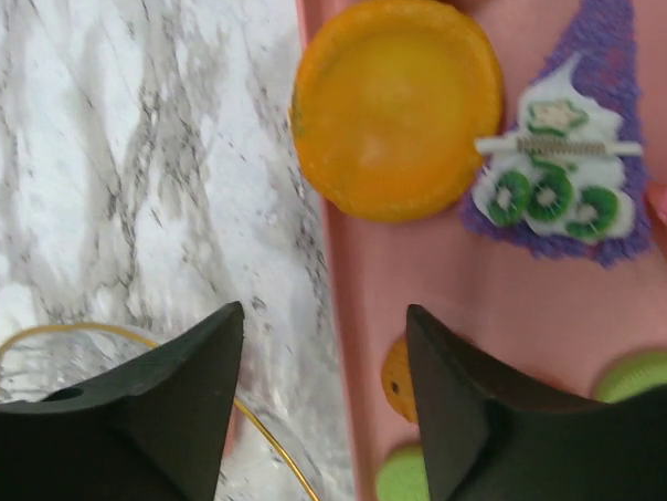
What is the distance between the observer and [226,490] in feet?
0.782

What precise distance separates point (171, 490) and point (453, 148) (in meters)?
0.107

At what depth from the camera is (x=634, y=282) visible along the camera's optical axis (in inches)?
5.22

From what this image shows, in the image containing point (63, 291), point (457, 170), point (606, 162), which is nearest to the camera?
point (606, 162)

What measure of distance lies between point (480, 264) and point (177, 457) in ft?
0.363

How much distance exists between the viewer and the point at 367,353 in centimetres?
17.6

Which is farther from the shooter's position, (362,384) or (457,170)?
(362,384)

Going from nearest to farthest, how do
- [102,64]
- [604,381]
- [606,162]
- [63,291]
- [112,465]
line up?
[112,465], [606,162], [604,381], [102,64], [63,291]

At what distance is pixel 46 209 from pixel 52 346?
88 millimetres

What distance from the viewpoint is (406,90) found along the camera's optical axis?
4.67 inches

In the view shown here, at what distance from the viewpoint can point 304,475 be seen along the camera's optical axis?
0.698 feet

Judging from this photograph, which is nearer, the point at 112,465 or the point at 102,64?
the point at 112,465

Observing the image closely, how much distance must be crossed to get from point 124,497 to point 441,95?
11.3 centimetres

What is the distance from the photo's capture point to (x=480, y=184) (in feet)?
0.367

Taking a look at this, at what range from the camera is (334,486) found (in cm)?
20.7

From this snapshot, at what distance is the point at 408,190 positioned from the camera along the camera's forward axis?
129 millimetres

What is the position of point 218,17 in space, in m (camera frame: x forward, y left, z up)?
(0.171, 0.045, 0.091)

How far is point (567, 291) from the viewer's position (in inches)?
5.56

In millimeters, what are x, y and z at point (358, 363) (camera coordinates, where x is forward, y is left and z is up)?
(178, -10, -46)

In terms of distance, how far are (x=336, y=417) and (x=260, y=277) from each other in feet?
0.239

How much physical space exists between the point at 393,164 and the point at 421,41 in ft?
0.109

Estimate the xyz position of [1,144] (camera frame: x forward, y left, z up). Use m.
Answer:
(0.241, 0.182, 0.058)

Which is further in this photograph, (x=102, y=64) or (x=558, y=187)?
(x=102, y=64)
